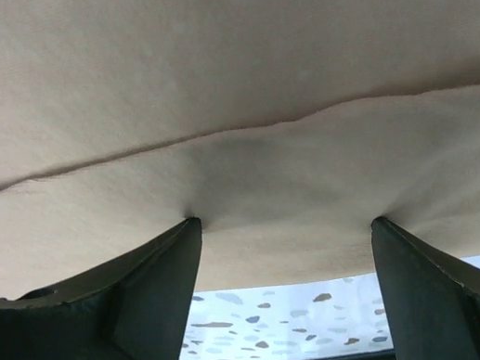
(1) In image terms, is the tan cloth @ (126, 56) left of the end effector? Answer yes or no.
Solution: Yes.
